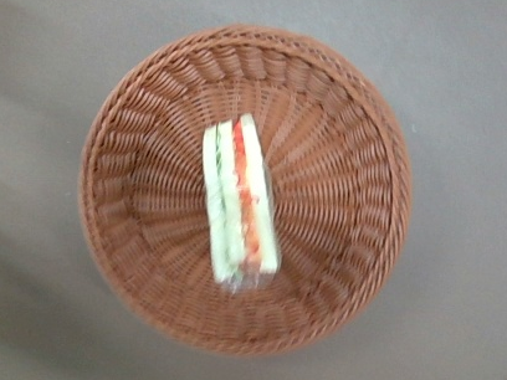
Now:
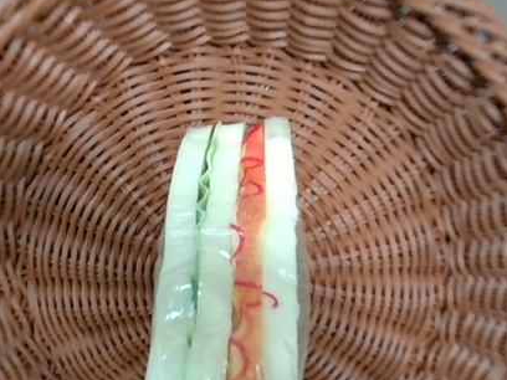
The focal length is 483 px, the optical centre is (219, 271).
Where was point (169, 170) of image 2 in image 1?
[200, 151]
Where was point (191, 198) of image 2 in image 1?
[214, 163]
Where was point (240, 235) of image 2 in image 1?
[238, 175]
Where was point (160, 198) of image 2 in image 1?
[199, 166]
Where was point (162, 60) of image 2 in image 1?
[184, 97]
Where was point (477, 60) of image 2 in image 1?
[327, 70]
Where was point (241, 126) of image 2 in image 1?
[230, 122]
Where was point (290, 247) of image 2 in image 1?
[261, 177]
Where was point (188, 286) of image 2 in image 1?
[220, 201]
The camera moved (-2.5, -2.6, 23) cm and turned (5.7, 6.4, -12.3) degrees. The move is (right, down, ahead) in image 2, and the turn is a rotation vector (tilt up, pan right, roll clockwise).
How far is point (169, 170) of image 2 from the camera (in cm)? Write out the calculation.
In image 1: (200, 151)
Lens distortion: small
Corrected for the turn = (200, 151) rotated by (-5.7, -6.4, 12.3) degrees = (168, 193)
Parallax in y = 193 - 170 = 23 px
Pixels from centre = 193 - 271 = -78 px
Depth = (focal length * move down - pixels from centre * move ahead) / parallax = (483 * (-2.6) - (-78) * 23) / 23 = (-1255.8 - (-1794)) / 23 = 538.2 / 23 = 23.4 cm
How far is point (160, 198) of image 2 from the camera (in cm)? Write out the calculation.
In image 1: (199, 166)
Lens distortion: small
Corrected for the turn = (199, 166) rotated by (-5.7, -6.4, 12.3) degrees = (163, 207)
Parallax in y = 207 - 198 = 9 px, too small to triangulate
Depth: about 24.1 cm
